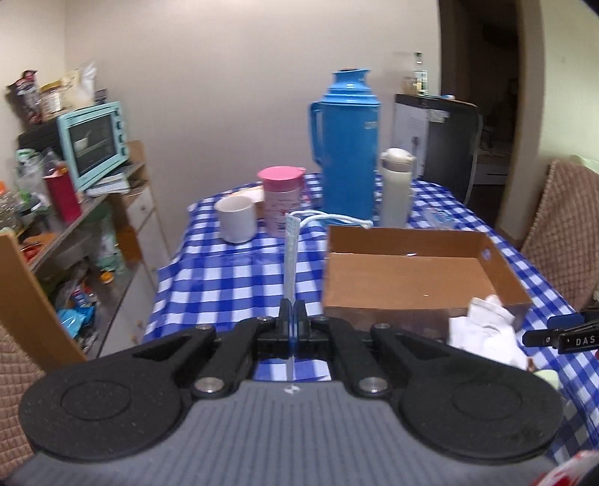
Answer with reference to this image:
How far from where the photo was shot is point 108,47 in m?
0.86

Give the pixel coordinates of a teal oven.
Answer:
[95, 138]

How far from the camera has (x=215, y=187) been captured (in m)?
1.31

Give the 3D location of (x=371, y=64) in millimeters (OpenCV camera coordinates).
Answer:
(370, -796, 1076)

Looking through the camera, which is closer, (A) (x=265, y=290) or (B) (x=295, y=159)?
(A) (x=265, y=290)

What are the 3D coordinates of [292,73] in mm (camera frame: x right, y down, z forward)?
(3, -721, 1079)

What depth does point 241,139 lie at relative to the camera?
121.4 cm

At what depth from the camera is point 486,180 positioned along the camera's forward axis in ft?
9.62

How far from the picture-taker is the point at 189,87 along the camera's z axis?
1055mm

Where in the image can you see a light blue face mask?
[291,257]

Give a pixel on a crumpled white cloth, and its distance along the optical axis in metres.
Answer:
(483, 329), 0.288 metres

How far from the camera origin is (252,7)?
2.935 feet

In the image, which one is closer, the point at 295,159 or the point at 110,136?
the point at 110,136

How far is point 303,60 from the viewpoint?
1050 millimetres

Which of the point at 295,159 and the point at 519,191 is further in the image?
the point at 519,191

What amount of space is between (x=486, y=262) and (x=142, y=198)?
130.5 cm

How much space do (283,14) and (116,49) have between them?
78.2 centimetres

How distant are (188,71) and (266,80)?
13.94 inches

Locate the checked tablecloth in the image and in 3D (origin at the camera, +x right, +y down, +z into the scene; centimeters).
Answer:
(232, 283), at (-10.5, 8.4, 48.6)

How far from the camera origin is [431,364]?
64 millimetres

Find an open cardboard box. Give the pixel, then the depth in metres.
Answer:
(404, 280), 0.468 metres

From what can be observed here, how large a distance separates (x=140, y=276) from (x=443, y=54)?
3.08 meters
